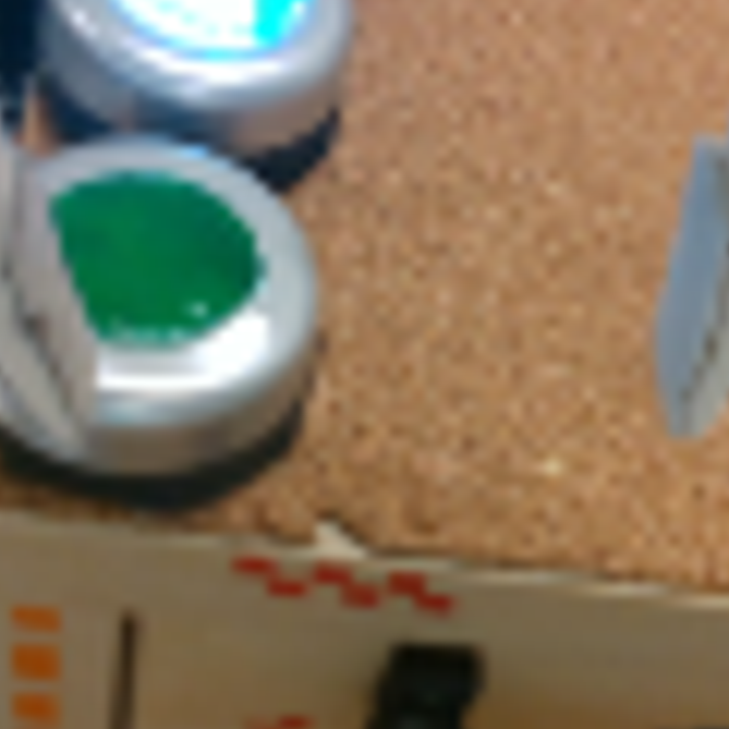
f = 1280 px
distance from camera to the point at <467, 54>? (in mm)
Roughly 347mm.
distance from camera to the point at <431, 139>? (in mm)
Roughly 325mm.
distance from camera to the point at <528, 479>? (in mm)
Roughly 272mm.
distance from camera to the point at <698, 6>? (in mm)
Roughly 379mm.
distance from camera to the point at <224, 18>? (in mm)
Roughly 274mm.
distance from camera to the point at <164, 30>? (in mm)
Roughly 271mm.
